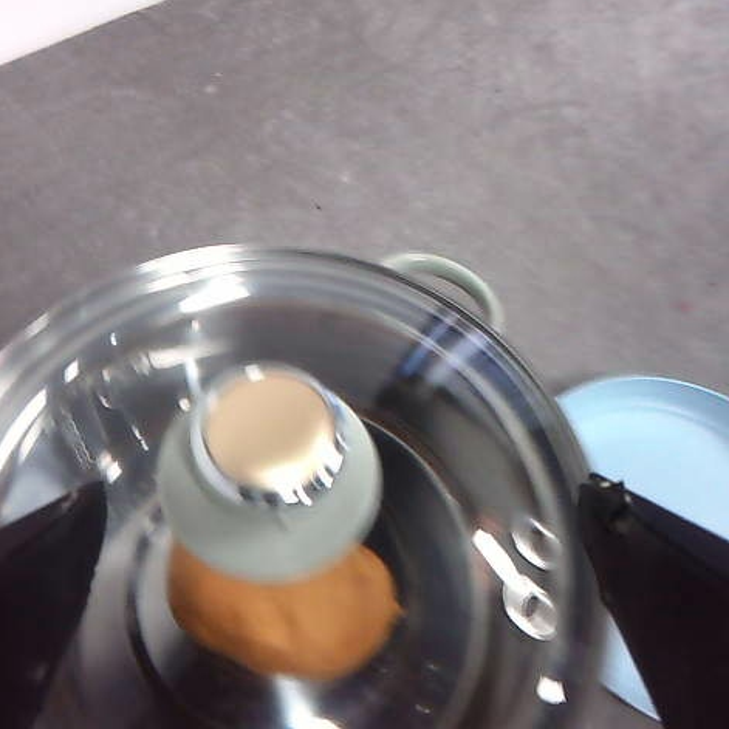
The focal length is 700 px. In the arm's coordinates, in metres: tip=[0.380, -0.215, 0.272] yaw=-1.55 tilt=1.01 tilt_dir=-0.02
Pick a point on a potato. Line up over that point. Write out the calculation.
Potato: pixel (285, 610)
Going straight down, the gripper lands: below the image
Offset right in the image: about -0.015 m
Offset up in the image: about 0.027 m
Image right, in the arm's axes = (cos(yaw), sin(yaw)) = (cos(-1.55), sin(-1.55)) = (0.021, -1.000)
Image up, in the arm's axes = (-sin(yaw), cos(yaw)) = (1.000, 0.021)
Move = offset right * image right + offset up * image up = -0.015 * (0.021, -1.000) + 0.027 * (1.000, 0.021) = (0.027, 0.016) m
Target = tip + move = (0.380, -0.215) + (0.027, 0.016) = (0.407, -0.199) m
Length of the move = sqrt(0.027^2 + 0.016^2) = 0.031 m
Lined up to begin with (within 0.02 m)? 0.031 >= 0.02, so no
